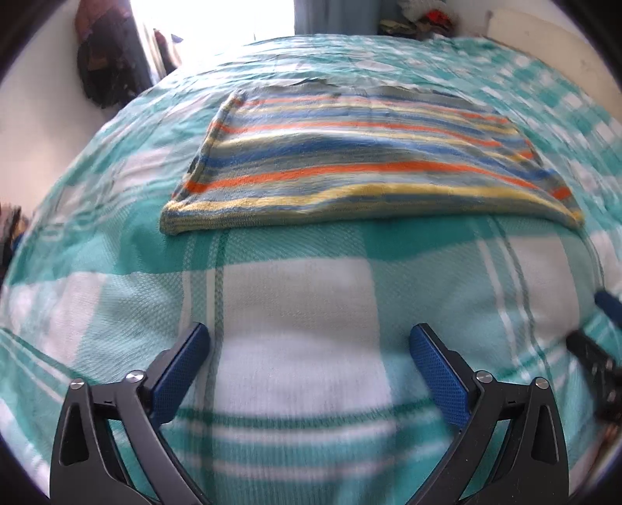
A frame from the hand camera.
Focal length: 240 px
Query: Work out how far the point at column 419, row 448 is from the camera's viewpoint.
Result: 7 cm
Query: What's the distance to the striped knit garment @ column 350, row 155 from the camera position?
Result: 17 cm
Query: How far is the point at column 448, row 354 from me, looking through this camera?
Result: 7 cm
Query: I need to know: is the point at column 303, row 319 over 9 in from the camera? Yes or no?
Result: No
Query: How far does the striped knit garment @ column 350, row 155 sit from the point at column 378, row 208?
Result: 6 cm
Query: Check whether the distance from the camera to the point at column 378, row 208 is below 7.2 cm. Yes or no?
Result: No
